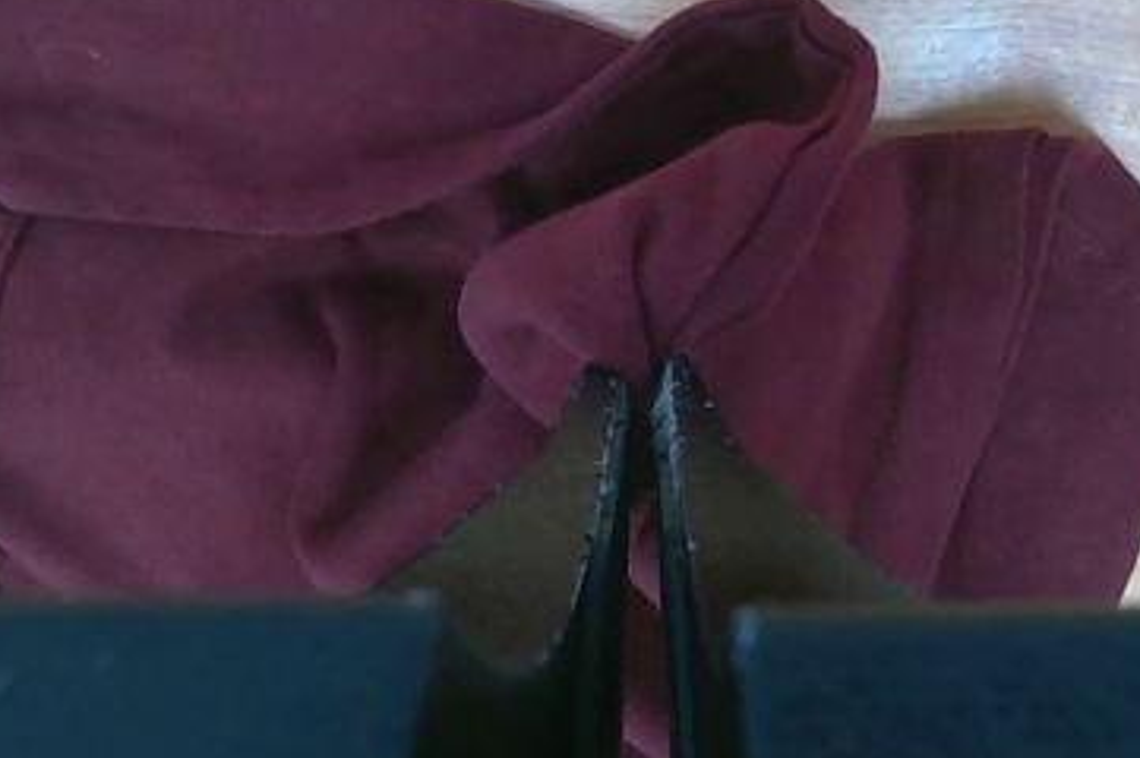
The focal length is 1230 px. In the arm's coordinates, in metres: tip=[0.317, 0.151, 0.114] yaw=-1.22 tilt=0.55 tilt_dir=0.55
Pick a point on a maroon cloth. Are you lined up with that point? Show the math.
Maroon cloth: pixel (134, 238)
Where the gripper would land: (675, 294)
Offset right in the picture ≈ -0.116 m
Offset up in the picture ≈ -0.015 m, after correcting for the viewing angle (in raw pixels, the point is above the landing spot)
Picture right, in the arm's axes = (cos(yaw), sin(yaw)) = (cos(-1.22), sin(-1.22)) = (0.344, -0.939)
Picture up, in the arm's axes = (-sin(yaw), cos(yaw)) = (0.939, 0.344)
Move = offset right · picture right + offset up · picture up = -0.116 · (0.344, -0.939) + (-0.015) · (0.939, 0.344) = (-0.054, 0.104) m
Target = tip + move = (0.317, 0.151) + (-0.054, 0.104) = (0.263, 0.255) m
Distance to move = √((-0.054)² + 0.104²) = 0.117 m
Lined up (within 0.02 m)? 0.117 ≥ 0.02, so no
